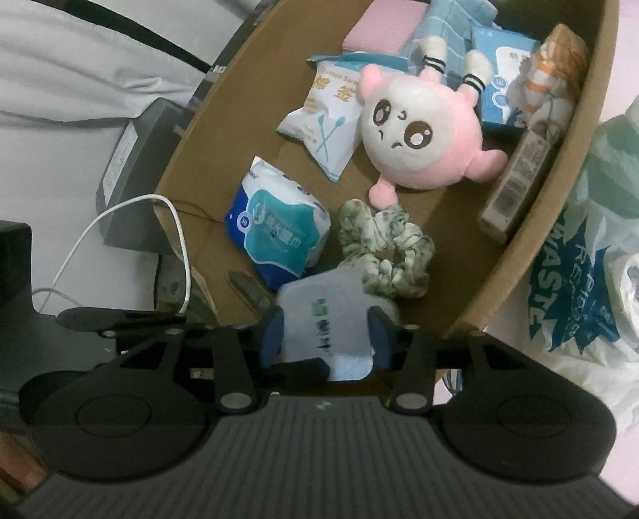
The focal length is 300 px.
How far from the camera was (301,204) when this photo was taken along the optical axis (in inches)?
9.62

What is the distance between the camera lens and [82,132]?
78.2cm

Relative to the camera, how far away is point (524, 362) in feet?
0.211

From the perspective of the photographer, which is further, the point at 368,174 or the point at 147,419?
the point at 368,174

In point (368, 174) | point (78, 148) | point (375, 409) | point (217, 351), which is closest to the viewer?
point (375, 409)

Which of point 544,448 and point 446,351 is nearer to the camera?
point 544,448

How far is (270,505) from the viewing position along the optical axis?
1.28 inches

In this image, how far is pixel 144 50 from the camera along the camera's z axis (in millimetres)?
813

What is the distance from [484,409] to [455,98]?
194mm

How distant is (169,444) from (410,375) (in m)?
0.057

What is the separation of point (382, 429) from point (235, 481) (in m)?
0.028

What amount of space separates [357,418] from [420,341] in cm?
4.2

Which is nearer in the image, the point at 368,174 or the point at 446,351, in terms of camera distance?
the point at 446,351

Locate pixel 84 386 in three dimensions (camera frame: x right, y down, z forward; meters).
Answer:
(-0.059, 0.032, 0.050)

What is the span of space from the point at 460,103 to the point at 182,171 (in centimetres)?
24.9

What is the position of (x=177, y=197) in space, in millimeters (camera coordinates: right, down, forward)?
(-147, -58, 266)

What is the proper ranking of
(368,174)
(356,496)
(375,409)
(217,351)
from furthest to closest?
(368,174) → (217,351) → (375,409) → (356,496)

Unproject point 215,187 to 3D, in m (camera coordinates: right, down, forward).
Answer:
(-0.114, -0.070, 0.289)

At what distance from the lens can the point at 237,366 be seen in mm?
72

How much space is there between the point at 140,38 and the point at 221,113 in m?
1.087

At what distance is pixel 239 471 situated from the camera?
39mm

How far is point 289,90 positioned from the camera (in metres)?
0.281

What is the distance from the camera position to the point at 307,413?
2.11 inches
